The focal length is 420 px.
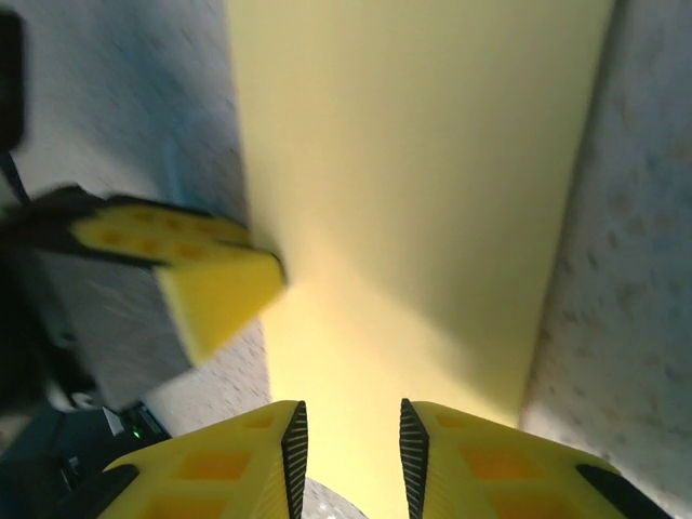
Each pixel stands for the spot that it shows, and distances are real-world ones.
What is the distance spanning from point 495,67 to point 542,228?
0.100 feet

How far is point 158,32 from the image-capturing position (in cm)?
15.5

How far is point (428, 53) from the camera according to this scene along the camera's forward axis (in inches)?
3.26

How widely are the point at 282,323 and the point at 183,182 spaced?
7.7 centimetres

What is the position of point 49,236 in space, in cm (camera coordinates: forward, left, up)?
(12.1, 8.6, 0.8)

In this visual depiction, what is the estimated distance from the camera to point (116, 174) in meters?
0.24

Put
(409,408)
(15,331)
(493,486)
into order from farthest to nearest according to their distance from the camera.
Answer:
(15,331) → (409,408) → (493,486)

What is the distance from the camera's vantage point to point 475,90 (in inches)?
3.10

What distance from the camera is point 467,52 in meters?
0.08

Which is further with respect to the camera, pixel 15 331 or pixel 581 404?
pixel 15 331

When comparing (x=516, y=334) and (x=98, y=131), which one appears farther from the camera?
(x=98, y=131)

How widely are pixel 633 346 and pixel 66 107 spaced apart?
1.067 feet

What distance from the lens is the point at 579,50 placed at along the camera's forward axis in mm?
65

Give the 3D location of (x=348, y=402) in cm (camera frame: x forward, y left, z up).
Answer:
(14.9, 0.0, -4.9)

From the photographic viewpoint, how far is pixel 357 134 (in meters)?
0.10

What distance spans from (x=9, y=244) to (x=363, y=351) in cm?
10.6

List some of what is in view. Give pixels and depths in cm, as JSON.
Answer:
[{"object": "paper", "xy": [434, 183], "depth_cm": 9.2}]

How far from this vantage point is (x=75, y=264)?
0.11m
